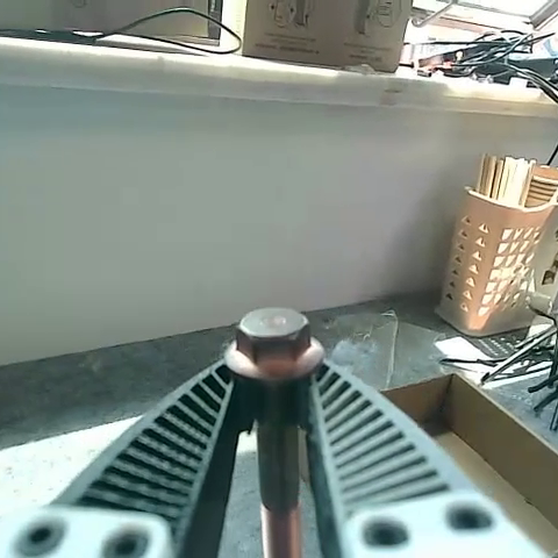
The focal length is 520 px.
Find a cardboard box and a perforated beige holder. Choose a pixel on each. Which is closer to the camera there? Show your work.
Cardboard box: pixel (555, 502), depth ≈ 36.3 cm
Perforated beige holder: pixel (498, 235), depth ≈ 55.0 cm
Compare the depths: 36.3 < 55.0
Answer: cardboard box
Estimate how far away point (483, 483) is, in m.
0.393
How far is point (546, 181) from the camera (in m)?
0.571
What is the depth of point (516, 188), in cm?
57.7
